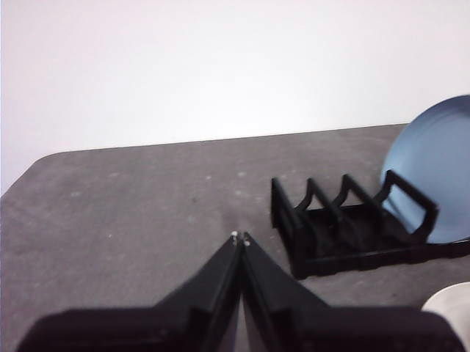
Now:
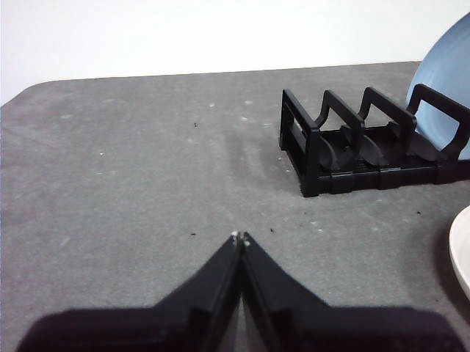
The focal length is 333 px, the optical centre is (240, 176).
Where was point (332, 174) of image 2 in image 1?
[317, 259]
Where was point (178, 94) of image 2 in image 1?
[177, 165]
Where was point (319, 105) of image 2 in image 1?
[306, 180]
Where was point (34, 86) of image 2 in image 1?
[44, 158]
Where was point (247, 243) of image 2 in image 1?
on the gripper
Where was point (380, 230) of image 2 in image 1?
hidden
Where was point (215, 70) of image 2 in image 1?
[211, 137]
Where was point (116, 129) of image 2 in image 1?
[122, 207]
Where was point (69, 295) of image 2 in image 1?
out of view
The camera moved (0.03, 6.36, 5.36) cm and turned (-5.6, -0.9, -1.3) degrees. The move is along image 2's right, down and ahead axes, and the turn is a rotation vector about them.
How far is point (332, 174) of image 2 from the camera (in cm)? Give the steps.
In image 1: (317, 259)
Lens distortion: small
Corrected for the turn = (317, 259) rotated by (5.6, 0.9, 1.3) degrees = (319, 227)
Shift in y = 227 − 174 = 53 px
Pixels from centre = 227 − 176 = 51 px
Depth = (focal length × move down − pixels from centre × move ahead) ÷ shift = (333 × 6.36 − 51 × 5.36) ÷ 53 = (2117.88 − 273.36) ÷ 53 = 1844.52 ÷ 53 = 34.8 cm
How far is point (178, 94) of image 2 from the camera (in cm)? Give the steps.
In image 1: (177, 165)
Lens distortion: small
Corrected for the turn = (177, 165) rotated by (5.6, 0.9, 1.3) degrees = (183, 131)
Shift in y = 131 − 94 = 37 px
Pixels from centre = 131 − 176 = -45 px
Depth = (focal length × move down − pixels from centre × move ahead) ÷ shift = (333 × 6.36 − (-45) × 5.36) ÷ 37 = (2117.88 − (-241.2)) ÷ 37 = 2359.08 ÷ 37 = 63.8 cm
